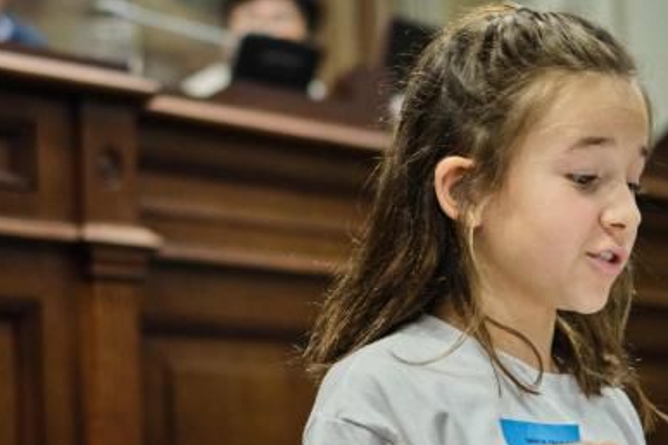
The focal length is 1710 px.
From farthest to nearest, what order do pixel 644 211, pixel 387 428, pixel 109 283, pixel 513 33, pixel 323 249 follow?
pixel 644 211, pixel 323 249, pixel 109 283, pixel 513 33, pixel 387 428

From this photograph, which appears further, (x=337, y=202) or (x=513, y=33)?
(x=337, y=202)

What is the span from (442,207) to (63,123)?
1577 mm

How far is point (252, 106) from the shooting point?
400 centimetres

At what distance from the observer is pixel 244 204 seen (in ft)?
12.5

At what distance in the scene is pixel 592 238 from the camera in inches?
70.4

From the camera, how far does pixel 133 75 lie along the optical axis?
3.42 meters

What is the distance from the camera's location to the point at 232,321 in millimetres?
3650

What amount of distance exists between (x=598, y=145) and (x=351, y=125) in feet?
8.06

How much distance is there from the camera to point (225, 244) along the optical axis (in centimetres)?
371

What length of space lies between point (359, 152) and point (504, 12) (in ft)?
6.87

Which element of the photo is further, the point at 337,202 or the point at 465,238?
the point at 337,202

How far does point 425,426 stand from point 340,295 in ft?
1.09

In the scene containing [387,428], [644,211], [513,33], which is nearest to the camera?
[387,428]

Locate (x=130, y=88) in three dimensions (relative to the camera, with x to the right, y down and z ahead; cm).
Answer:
(-41, -27, 341)

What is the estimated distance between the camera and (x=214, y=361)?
141 inches

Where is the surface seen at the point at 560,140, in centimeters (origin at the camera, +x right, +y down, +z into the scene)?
(24, -9, 184)

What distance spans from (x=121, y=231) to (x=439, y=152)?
1483 mm

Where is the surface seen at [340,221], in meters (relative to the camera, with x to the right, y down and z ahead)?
(0.02, 0.00, 4.04)

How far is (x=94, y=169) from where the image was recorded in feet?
11.0

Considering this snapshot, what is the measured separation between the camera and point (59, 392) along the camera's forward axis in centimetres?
320

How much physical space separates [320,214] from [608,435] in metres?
2.15

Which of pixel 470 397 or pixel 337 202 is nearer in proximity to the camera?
pixel 470 397
